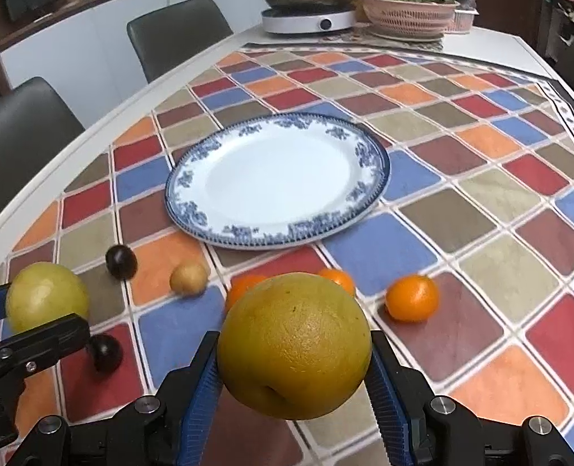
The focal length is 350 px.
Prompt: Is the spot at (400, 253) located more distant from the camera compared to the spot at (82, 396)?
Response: yes

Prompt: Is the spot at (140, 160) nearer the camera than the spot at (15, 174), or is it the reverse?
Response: spot at (140, 160)

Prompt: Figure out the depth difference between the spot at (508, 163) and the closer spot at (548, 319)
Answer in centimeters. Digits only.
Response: 13.0

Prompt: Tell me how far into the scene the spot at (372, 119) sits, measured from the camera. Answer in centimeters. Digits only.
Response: 40.8

